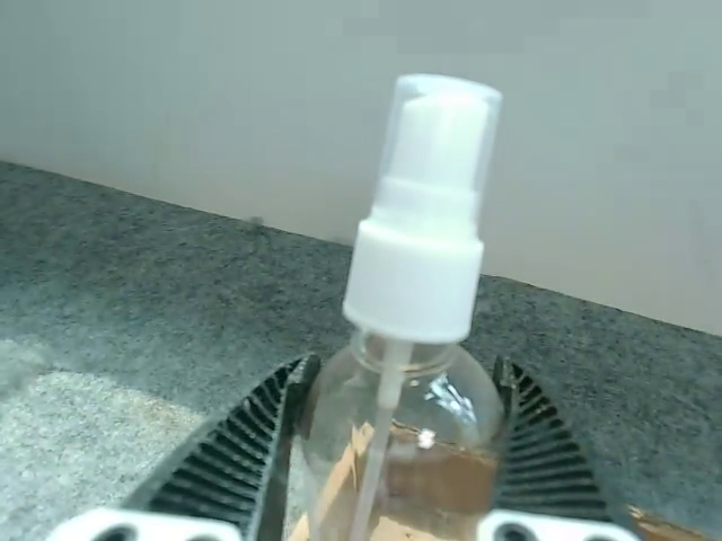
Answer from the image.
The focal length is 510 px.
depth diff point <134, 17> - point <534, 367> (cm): 4.4
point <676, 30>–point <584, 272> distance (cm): 12.6
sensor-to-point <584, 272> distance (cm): 28.5
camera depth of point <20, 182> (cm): 37.7
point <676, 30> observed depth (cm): 20.7
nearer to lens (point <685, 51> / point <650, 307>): point <685, 51>
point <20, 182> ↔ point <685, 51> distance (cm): 42.5
